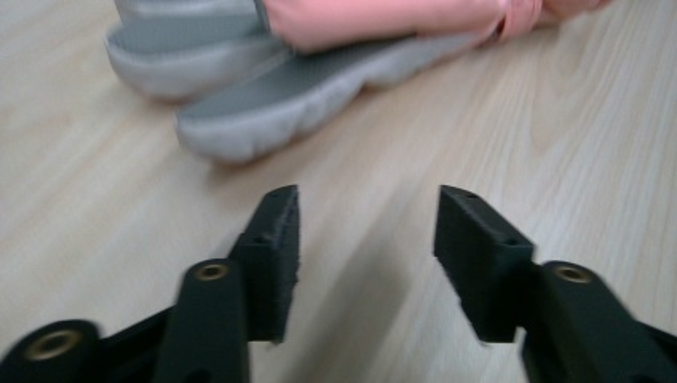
depth from camera for the point at (500,311)
(Unit: mm) Just the number. -> 71
How far off is the point at (114,63) from whoever took this picture? (Unit: mm) Just the number. -> 120
Depth of the pink glove at (364,19) from the viewer? (Unit: mm) Just the number. -> 124
Distance of the point at (548,144) from the lens? (Unit: mm) Just the number. -> 150
Find the depth of the point at (82,248). (Unit: mm) Just the number. -> 117
Work out how far the point at (259,104) is from the camera's viewpoint. (Unit: mm) Just the number. -> 114
How far from the camera would you say the point at (361,249) is? (Unit: mm) Just the number. -> 125
